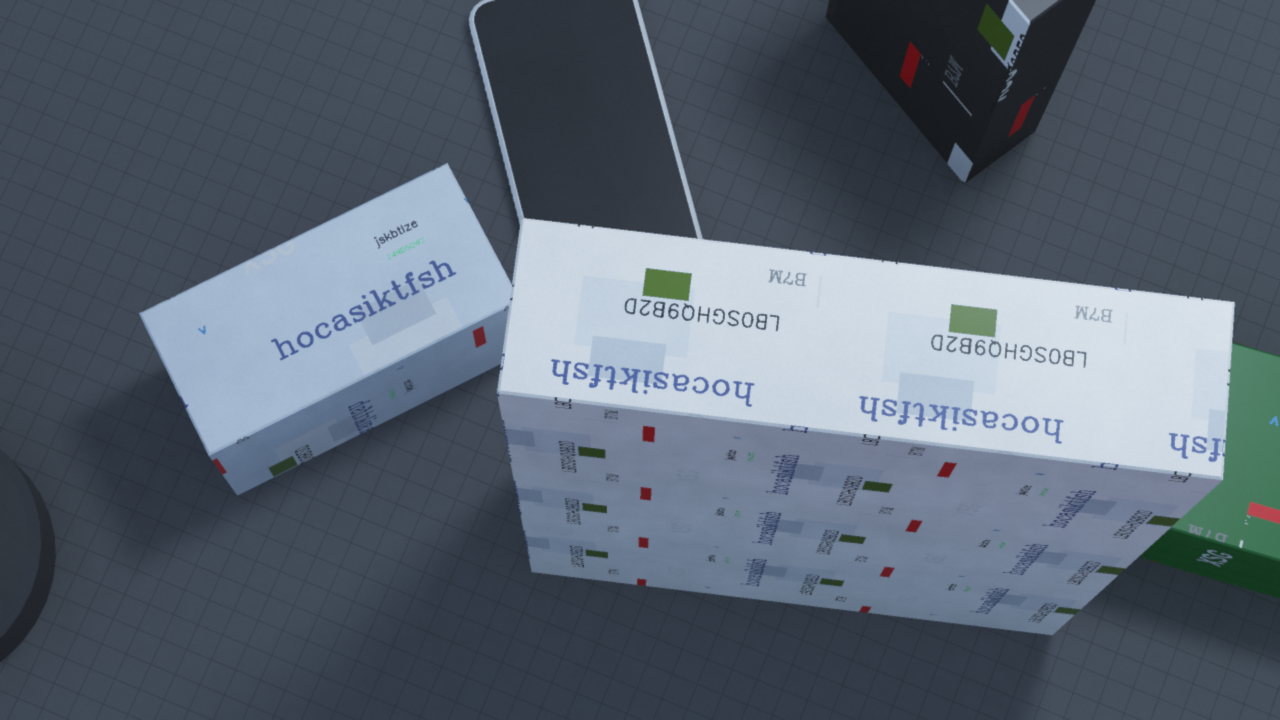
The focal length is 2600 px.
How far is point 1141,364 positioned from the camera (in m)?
0.738

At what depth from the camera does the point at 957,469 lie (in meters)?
0.758

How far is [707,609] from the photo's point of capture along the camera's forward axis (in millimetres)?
1021

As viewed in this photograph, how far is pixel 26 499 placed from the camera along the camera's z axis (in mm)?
996

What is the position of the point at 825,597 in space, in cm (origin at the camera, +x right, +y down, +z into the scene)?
(7.1, 9.1, 99.8)

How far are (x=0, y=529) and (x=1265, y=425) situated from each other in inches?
18.97

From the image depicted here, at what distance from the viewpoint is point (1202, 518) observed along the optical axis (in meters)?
0.969

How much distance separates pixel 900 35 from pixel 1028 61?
0.083 m

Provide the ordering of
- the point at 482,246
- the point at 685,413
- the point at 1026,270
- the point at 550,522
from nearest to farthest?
the point at 685,413 → the point at 550,522 → the point at 482,246 → the point at 1026,270

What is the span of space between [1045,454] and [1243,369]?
278 mm

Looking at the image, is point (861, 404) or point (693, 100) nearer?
point (861, 404)

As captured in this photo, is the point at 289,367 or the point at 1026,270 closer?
the point at 289,367

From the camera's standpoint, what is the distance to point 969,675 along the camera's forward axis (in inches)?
39.97

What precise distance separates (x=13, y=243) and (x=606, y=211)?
24.2cm

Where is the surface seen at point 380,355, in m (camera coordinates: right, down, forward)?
(-0.097, -0.002, 0.967)

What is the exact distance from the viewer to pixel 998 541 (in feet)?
2.798

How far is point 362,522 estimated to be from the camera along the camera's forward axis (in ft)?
3.374
